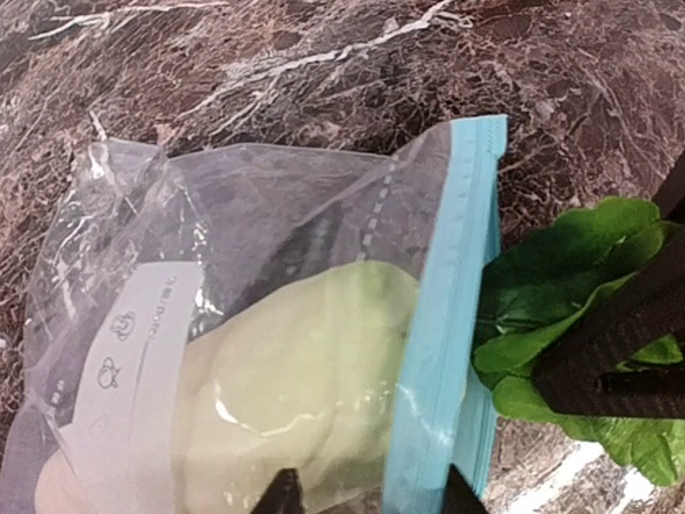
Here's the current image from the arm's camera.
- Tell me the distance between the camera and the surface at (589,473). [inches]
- 6.5 inches
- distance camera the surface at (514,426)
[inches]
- 6.9 inches
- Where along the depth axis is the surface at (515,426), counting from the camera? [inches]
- 6.9 inches
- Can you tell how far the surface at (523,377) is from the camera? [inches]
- 4.1 inches
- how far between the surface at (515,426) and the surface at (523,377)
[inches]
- 3.5 inches
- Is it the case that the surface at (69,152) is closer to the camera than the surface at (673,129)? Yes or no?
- No
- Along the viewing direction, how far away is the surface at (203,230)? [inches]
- 8.3 inches
